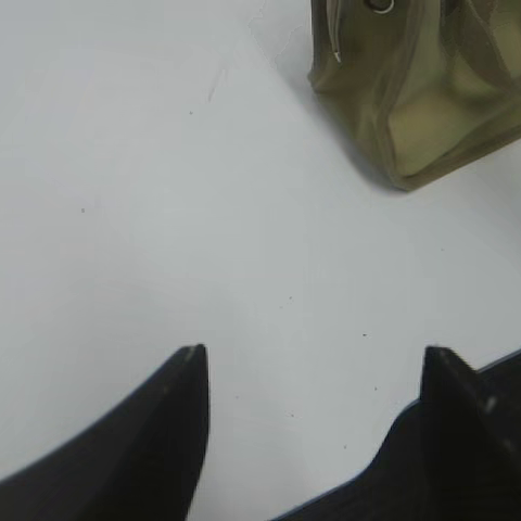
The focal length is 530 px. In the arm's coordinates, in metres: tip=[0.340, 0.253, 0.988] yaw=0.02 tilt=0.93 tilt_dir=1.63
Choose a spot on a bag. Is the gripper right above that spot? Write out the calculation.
Bag: pixel (466, 87)
Where the gripper would land: (324, 503)
Gap right in the image ~ 0.107 m
Gap up in the image ~ 0.268 m
Image right, in the arm's axes = (cos(yaw), sin(yaw)) = (cos(0.02), sin(0.02)) = (1.000, 0.020)
Image up, in the arm's axes = (-sin(yaw), cos(yaw)) = (-0.020, 1.000)
Move = gap right * image right + gap up * image up = 0.107 * (1.000, 0.020) + 0.268 * (-0.020, 1.000) = (0.102, 0.270) m
Target = tip + move = (0.340, 0.253) + (0.102, 0.270) = (0.442, 0.523) m
Distance to move = sqrt(0.102**2 + 0.270**2) = 0.289 m
Lined up (within 0.02 m)? 0.289 >= 0.02, so no
